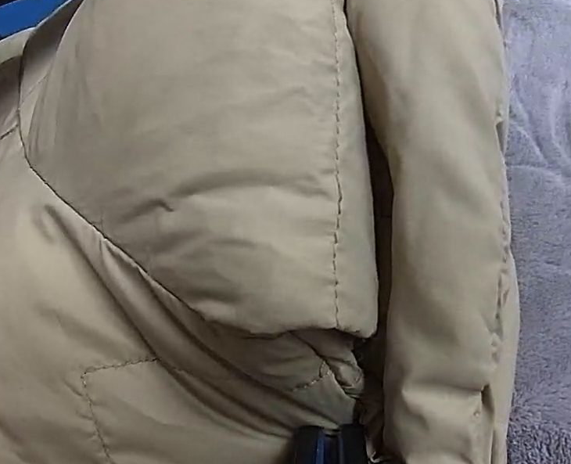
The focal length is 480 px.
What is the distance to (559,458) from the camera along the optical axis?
0.093 meters

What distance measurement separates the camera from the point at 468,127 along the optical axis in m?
0.092

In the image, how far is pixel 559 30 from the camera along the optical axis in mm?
129

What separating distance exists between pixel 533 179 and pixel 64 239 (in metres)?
0.123

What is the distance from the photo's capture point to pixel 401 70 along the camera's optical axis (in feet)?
0.312

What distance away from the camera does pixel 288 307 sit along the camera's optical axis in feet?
0.308

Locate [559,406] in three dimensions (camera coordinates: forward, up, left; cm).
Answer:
(9.6, -4.0, -6.6)

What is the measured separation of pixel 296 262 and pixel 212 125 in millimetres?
33

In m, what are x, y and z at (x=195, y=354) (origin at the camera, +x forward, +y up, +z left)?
(0.107, -0.028, 0.021)

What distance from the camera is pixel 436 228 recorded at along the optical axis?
9.1 centimetres

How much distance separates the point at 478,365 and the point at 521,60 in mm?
101

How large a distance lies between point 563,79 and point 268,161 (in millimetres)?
96

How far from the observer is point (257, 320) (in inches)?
3.76

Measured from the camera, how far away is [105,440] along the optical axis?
0.109 m

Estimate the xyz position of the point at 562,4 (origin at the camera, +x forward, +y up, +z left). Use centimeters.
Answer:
(13.1, 8.2, -8.9)

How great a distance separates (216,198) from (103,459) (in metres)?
0.075

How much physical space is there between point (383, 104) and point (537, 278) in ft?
0.190

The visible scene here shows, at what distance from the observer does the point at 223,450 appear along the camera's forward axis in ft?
0.357
